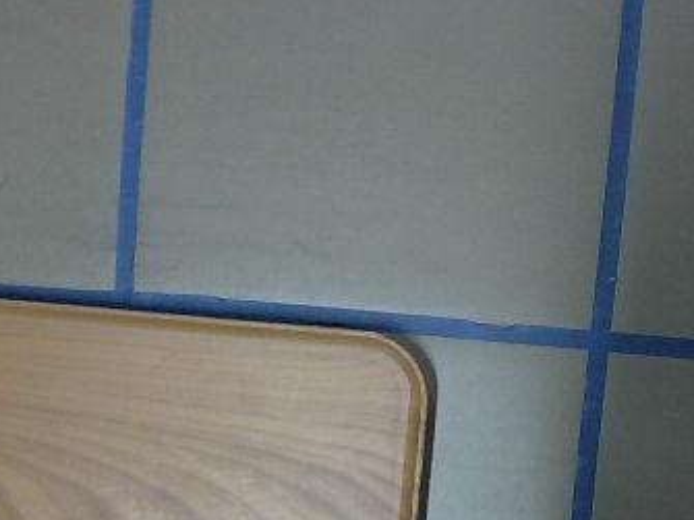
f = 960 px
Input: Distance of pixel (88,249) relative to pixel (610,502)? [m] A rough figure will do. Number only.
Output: 0.30
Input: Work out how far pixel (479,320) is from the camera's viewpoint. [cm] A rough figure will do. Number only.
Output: 47
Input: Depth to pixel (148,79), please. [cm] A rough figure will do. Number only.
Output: 51
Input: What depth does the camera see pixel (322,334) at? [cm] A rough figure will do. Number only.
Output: 49
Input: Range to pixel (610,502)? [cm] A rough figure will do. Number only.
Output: 46
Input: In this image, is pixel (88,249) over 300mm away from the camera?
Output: Yes
